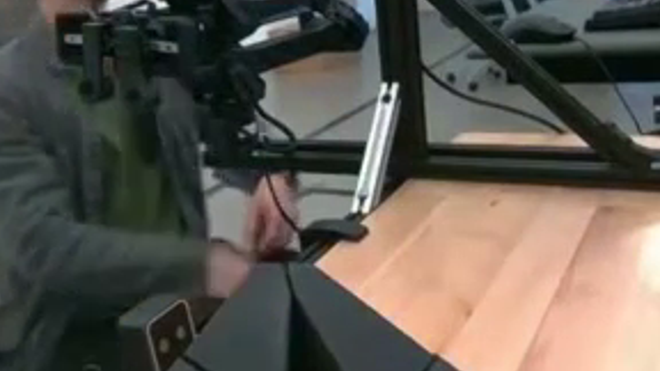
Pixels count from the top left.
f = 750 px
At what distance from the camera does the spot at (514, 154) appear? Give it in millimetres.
around 830 mm
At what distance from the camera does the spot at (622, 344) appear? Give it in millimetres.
around 498 mm
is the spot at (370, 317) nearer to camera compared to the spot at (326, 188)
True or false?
true
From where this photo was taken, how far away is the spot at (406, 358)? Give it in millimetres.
around 78 mm
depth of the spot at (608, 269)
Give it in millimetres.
around 599 mm
